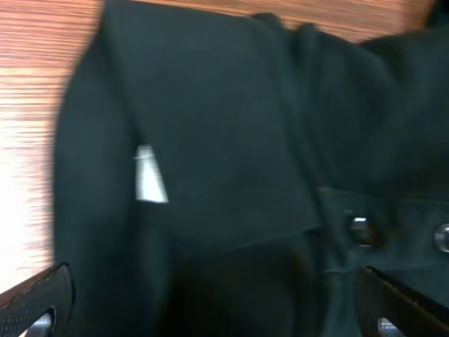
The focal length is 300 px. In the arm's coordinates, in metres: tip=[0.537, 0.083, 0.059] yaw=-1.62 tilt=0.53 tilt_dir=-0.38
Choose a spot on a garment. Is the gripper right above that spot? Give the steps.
Garment: pixel (313, 131)
Spot straight below the gripper: (194, 240)
Error right in the image ≈ 0.068 m
Error up in the image ≈ 0.062 m
Image right, in the arm's axes = (cos(yaw), sin(yaw)) = (cos(-1.62), sin(-1.62)) = (-0.049, -0.999)
Image up, in the arm's axes = (-sin(yaw), cos(yaw)) = (0.999, -0.049)
Move = error right × image right + error up × image up = 0.068 × (-0.049, -0.999) + 0.062 × (0.999, -0.049) = (0.059, -0.071) m
Goal = tip + move = (0.537, 0.083) + (0.059, -0.071) = (0.596, 0.012) m
Distance to move = √(0.059² + (-0.071)²) = 0.092 m
Lined up (within 0.02 m)? 0.092 ≥ 0.02, so no
